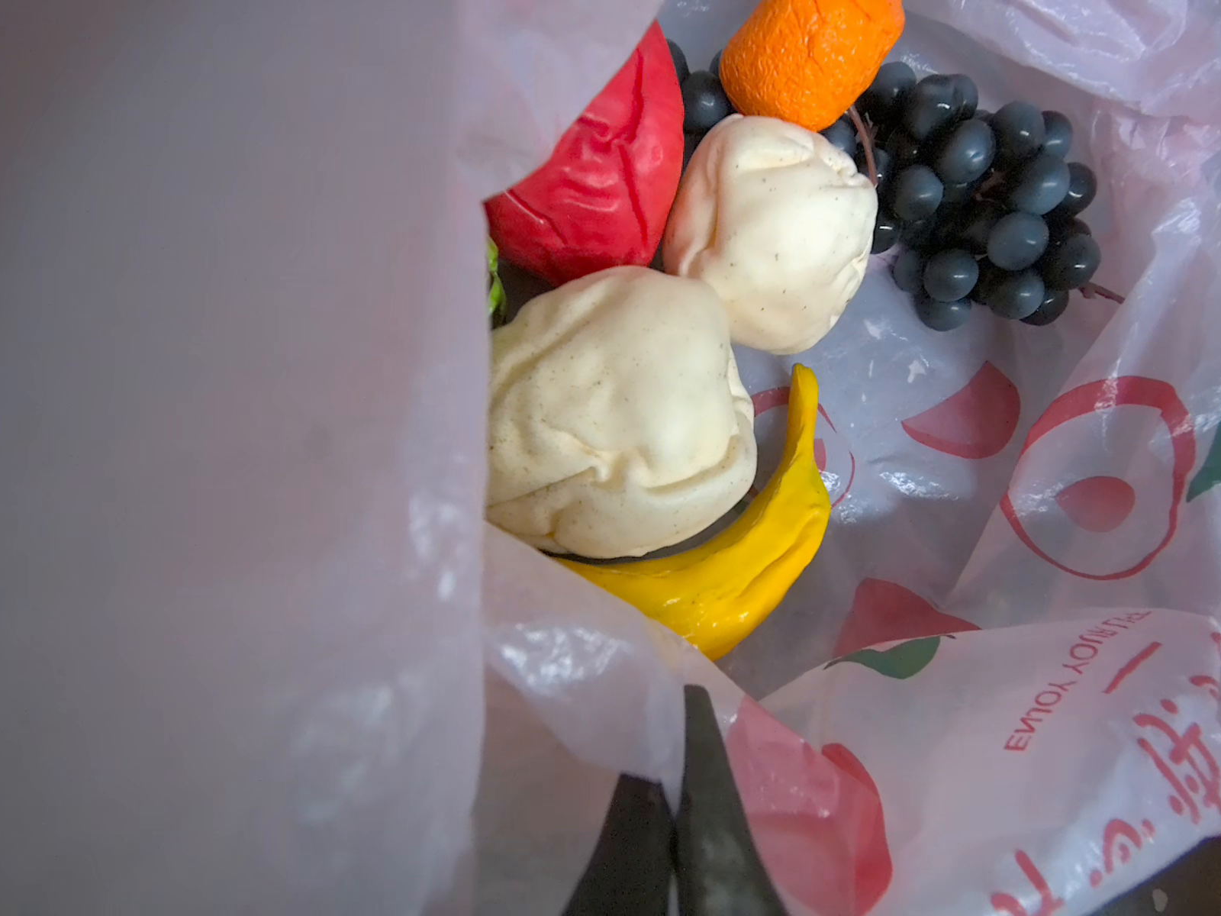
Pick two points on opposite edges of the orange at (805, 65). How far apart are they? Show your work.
True size ≈ 4.8 cm
Edges: (720, 65), (880, 65)
Size in pixels = 880 − 720 = 160 px
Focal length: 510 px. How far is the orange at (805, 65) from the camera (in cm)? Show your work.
Distance from the camera = focal length × true size ÷ size in pixels = 510 × 4.8 ÷ 160 = 15.3 cm
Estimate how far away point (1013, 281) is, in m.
0.186
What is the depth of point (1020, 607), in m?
0.172
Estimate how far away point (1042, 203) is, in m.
0.174
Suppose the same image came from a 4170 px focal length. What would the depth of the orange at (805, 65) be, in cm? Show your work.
Distance from the camera = focal length × true size ÷ size in pixels = 4170 × 4.8 ÷ 160 = 125.1 cm
